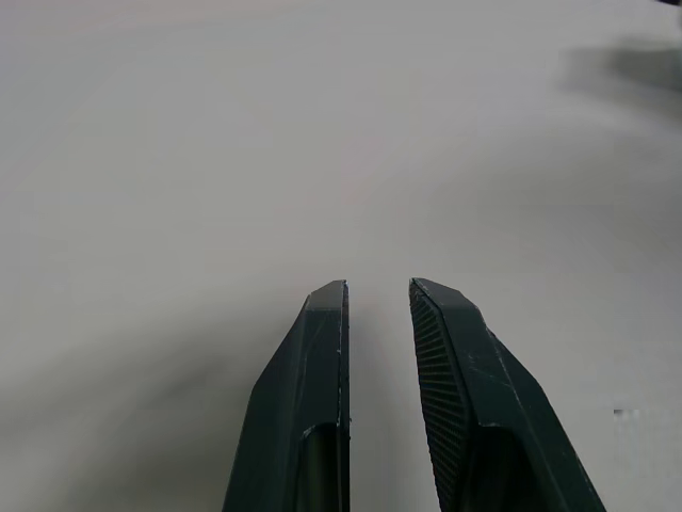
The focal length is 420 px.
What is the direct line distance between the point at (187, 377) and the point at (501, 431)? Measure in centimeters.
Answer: ~8.1 cm
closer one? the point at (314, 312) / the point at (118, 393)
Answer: the point at (314, 312)
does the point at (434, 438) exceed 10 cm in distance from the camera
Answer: no
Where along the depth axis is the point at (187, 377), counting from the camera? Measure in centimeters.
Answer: ~10.9 cm
